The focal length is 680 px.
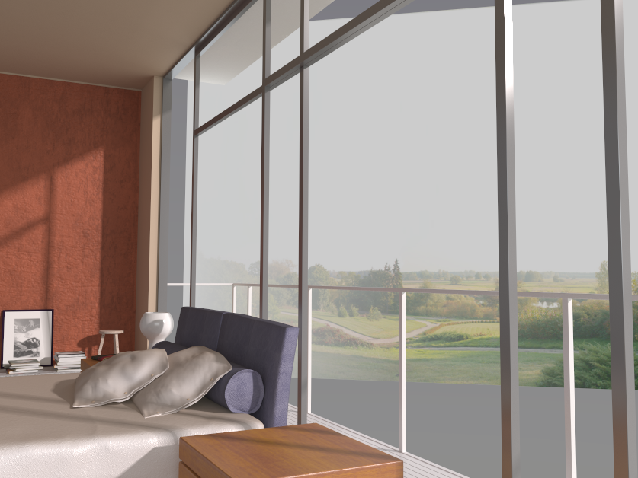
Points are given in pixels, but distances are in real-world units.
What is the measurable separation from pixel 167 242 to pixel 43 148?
1590 mm

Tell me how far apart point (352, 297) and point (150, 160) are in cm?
1702

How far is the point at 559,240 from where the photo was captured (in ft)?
71.8

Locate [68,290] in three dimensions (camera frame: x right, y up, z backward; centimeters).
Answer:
(-252, -52, -683)

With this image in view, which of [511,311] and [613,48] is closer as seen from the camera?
[613,48]

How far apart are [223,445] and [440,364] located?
68.6ft

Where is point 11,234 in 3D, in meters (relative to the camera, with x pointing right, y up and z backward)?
(-3.01, 0.04, -6.62)

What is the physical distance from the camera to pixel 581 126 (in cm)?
2193

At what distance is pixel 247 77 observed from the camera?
24.6 meters

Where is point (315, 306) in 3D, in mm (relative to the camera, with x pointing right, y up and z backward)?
(-132, -2342, -23556)

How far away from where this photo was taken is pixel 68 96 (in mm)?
6916

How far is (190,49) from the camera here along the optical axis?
5875 mm

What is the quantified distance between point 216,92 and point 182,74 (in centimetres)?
1867

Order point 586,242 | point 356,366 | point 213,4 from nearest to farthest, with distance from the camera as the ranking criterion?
point 213,4, point 586,242, point 356,366

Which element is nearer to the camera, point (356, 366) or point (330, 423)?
point (330, 423)

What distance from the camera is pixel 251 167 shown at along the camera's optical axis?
24.4m

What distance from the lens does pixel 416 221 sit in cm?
2294

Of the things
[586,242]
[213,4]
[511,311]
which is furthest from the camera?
[586,242]

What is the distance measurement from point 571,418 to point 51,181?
5.55m

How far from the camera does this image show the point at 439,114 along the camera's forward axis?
23.0 metres

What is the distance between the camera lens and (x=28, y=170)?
6.72 meters

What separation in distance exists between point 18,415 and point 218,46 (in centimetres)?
390

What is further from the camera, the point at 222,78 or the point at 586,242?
the point at 586,242
